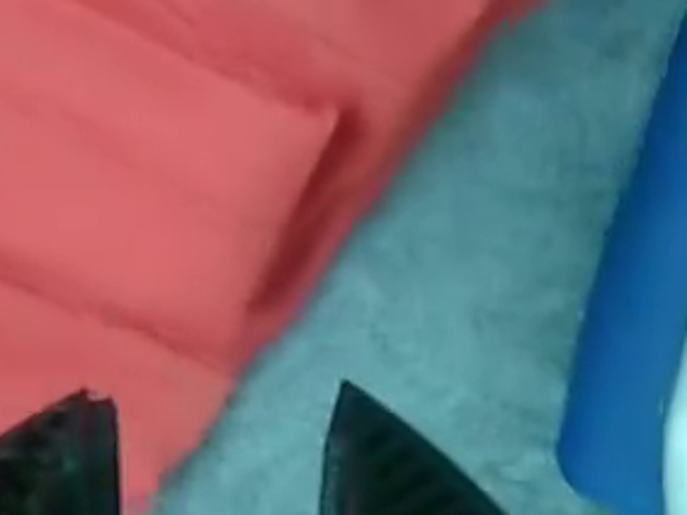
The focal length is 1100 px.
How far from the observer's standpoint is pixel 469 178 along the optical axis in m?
0.176

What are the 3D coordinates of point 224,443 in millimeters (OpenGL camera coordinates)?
(-20, -32, -187)

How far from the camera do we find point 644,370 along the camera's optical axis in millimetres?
164

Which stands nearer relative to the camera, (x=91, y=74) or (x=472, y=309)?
(x=91, y=74)

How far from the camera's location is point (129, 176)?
165 millimetres

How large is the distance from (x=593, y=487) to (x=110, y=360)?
76 mm

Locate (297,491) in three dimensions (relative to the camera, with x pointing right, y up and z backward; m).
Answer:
(-0.008, -0.041, -0.192)

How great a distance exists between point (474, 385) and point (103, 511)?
81mm

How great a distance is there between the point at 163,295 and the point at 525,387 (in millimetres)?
63

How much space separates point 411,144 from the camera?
0.172 meters

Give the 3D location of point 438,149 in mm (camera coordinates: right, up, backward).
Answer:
(14, 17, -173)

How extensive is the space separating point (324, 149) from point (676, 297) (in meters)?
0.053

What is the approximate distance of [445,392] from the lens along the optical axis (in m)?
0.188

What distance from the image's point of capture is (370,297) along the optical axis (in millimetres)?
181

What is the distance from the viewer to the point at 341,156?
0.552ft

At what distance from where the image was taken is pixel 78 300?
6.79 inches

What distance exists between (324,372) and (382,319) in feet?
0.044

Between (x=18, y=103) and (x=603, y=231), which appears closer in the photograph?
(x=18, y=103)

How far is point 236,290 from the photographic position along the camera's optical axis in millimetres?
173

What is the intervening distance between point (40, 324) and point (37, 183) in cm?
2.4

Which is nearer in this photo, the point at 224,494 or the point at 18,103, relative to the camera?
the point at 18,103
